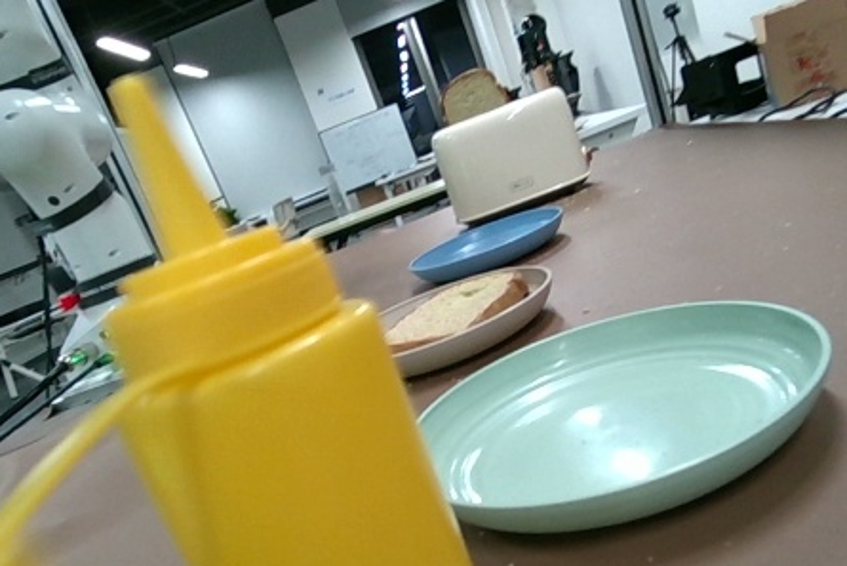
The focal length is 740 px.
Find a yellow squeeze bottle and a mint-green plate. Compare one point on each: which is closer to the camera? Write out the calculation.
Yellow squeeze bottle: at (278, 454), depth ≈ 10.1 cm
Mint-green plate: at (613, 422), depth ≈ 36.1 cm
Depths: 10.1 < 36.1
Answer: yellow squeeze bottle
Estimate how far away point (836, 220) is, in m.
0.55
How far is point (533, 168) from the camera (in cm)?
117.3
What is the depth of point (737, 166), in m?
0.90
